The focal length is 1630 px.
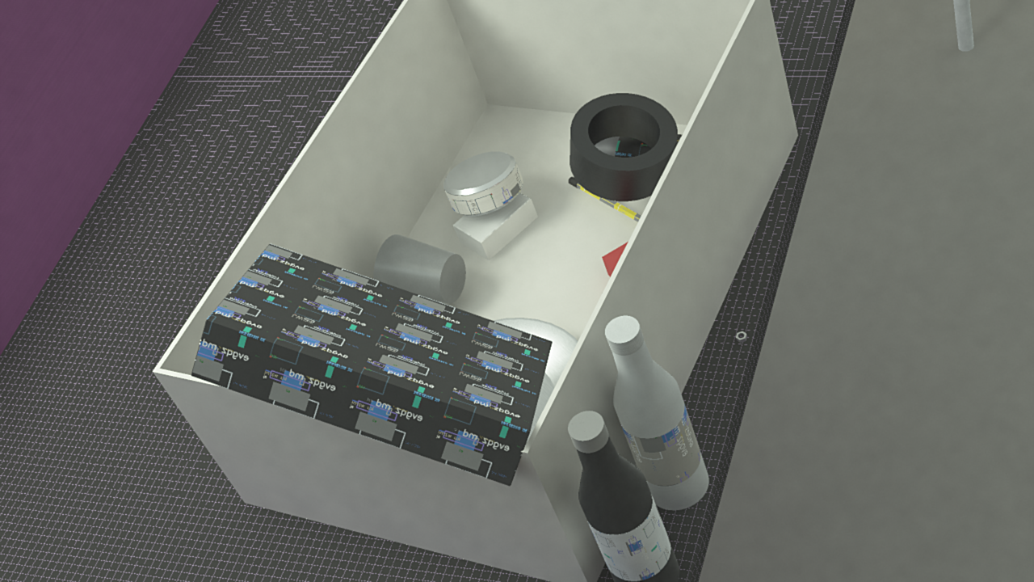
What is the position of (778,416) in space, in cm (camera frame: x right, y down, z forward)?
(41.4, 19.9, 258.2)

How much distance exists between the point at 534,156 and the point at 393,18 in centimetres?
24.0

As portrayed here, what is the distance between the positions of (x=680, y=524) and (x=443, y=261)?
0.403m

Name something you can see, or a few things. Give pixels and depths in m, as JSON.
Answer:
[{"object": "bottle", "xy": [655, 420], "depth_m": 1.425}]

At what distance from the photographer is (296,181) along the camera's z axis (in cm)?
166.7

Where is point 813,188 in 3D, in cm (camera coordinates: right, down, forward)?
(52.5, -18.1, 288.7)

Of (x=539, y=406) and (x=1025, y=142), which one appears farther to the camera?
(x=1025, y=142)

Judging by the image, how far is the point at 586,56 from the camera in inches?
72.62

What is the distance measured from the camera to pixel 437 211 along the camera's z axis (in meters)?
1.885

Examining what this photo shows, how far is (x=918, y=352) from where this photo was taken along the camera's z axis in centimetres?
258.9

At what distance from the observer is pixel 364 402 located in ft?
4.390

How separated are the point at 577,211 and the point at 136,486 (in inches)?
22.24

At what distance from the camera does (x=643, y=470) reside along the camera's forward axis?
1.492 meters

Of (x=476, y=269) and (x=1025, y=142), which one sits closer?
(x=476, y=269)

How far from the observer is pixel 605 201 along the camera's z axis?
5.934 ft

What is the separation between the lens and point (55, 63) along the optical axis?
1998mm

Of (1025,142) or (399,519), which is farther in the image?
(1025,142)

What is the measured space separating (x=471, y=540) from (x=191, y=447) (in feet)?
1.288
